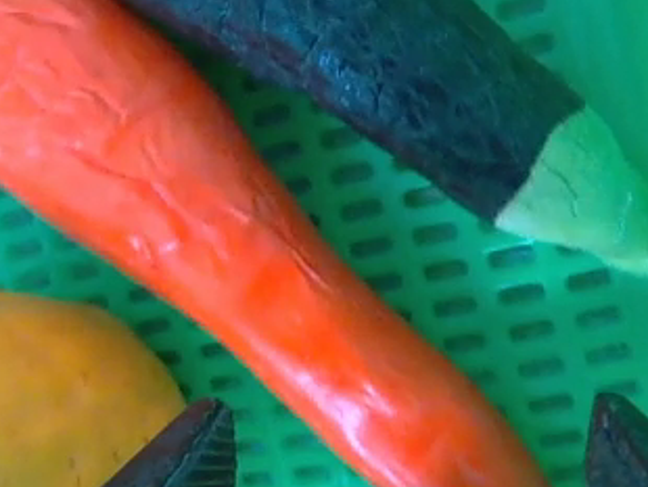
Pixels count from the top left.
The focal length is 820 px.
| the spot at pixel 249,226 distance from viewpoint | 12 centimetres. |
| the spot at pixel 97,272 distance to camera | 17 centimetres. |
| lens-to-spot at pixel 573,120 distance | 11 centimetres. |
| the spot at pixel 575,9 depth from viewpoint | 13 centimetres. |
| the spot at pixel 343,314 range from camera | 12 centimetres. |
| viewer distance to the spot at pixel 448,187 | 12 centimetres. |
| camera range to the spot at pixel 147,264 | 12 centimetres. |
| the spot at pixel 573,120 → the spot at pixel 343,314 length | 4 centimetres. |
